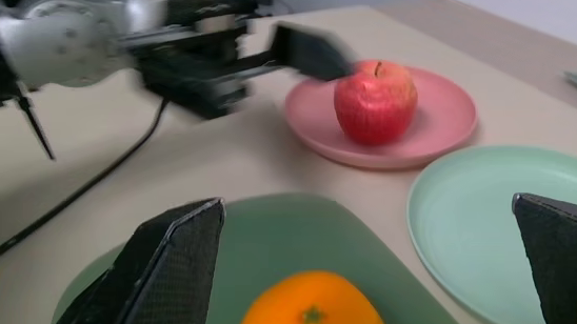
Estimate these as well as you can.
How far away from the viewer does the apple sit?
1. 232mm
2. 377mm
2
How wide is the apple, so I know how far to open the claw?
1. 47mm
2. 78mm
2
